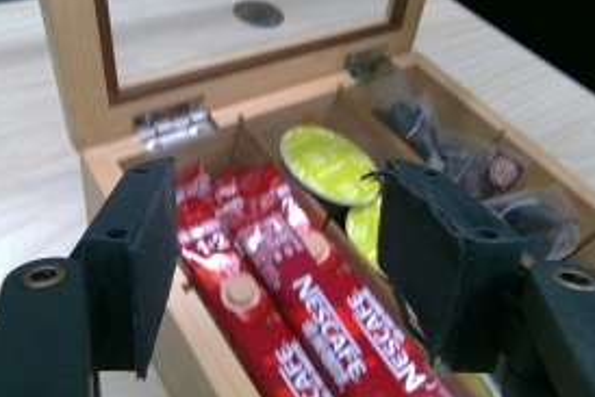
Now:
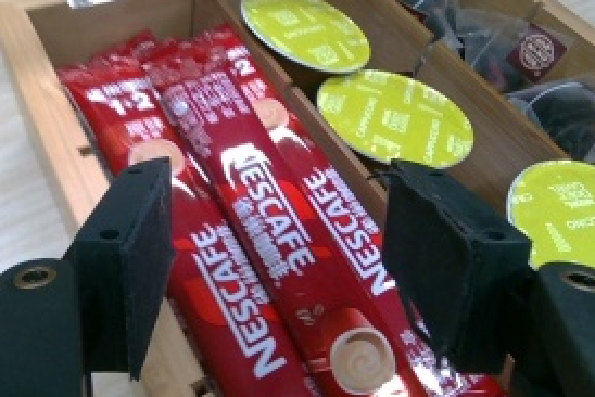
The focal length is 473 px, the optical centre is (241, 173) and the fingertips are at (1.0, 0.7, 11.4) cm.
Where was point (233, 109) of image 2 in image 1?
[291, 247]
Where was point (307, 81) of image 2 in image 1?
[337, 213]
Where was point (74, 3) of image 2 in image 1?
[148, 149]
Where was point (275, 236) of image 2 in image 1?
[336, 352]
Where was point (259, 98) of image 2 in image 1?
[305, 232]
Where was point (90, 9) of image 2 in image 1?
[160, 152]
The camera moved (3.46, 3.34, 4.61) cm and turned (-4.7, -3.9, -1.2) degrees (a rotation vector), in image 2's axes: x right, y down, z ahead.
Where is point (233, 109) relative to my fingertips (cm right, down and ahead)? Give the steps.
In image 1: (291, 247)
Lens distortion: small
Without the rotation = (291, 247) rotated by (4.7, 3.9, 1.2) degrees = (322, 210)
Disparity in y = 210 - 109 = 101 px
Pixels from centre = 210 - 173 = 37 px
Depth = (focal length * move down - pixels from centre * move ahead) / disparity = (473 * 3.34 - 37 * 4.61) / 101 = (1579.82 - 170.57) / 101 = 1409.25 / 101 = 14.0 cm
Right of the camera = (x - centre x) * depth / focal length = (233 - 241) * 14.0 / 473 = -0.2 cm
Down from the camera = (y - centre y) * depth / focal length = (109 - 173) * 14.0 / 473 = -1.9 cm
From the fingertips = (right, down, depth) - fingertips = (-0.2, -1.9, 14.0) - (1.0, 0.7, 11.4) = (-1.2, -2.6, 2.6) cm
Would closing now pinch that exact spot? no
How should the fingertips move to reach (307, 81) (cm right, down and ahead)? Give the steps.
In image 1: (337, 213)
Lens distortion: small
Without the rotation = (337, 213) rotated by (4.7, 3.9, 1.2) degrees = (370, 177)
Disparity in y = 177 - 81 = 96 px
Pixels from centre = 177 - 173 = 4 px
Depth = (focal length * move down - pixels from centre * move ahead) / disparity = (473 * 3.34 - 4 * 4.61) / 96 = (1579.82 - 18.44) / 96 = 1561.38 / 96 = 16.3 cm
Right of the camera = (x - centre x) * depth / focal length = (307 - 241) * 16.3 / 473 = 2.3 cm
Down from the camera = (y - centre y) * depth / focal length = (81 - 173) * 16.3 / 473 = -3.2 cm
From the fingertips = (right, down, depth) - fingertips = (2.3, -3.2, 16.3) - (1.0, 0.7, 11.4) = (1.3, -3.9, 4.9) cm
Would closing now pinch that exact spot? no
